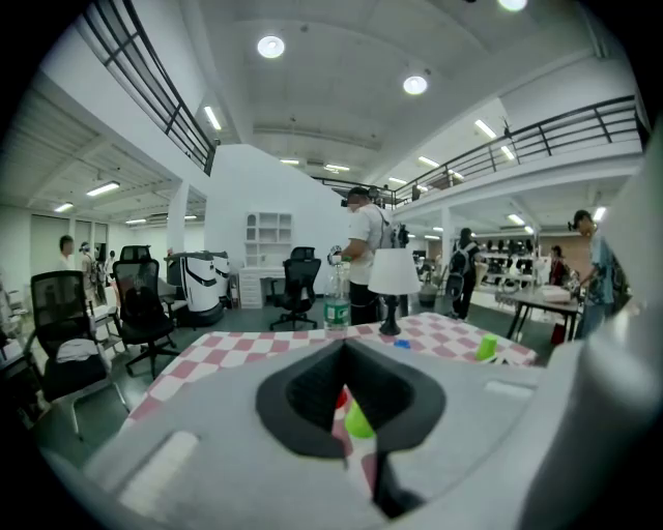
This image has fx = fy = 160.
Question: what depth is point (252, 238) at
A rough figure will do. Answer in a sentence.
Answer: The range from the camera to point (252, 238) is 2.8 m.

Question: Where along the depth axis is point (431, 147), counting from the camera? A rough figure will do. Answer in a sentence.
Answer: The z-distance from the camera to point (431, 147) is 4.4 m.

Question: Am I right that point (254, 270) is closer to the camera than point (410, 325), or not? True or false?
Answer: false

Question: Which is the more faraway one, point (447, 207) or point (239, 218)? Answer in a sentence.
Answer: Given point (447, 207) and point (239, 218), the farther one from the lens is point (447, 207).

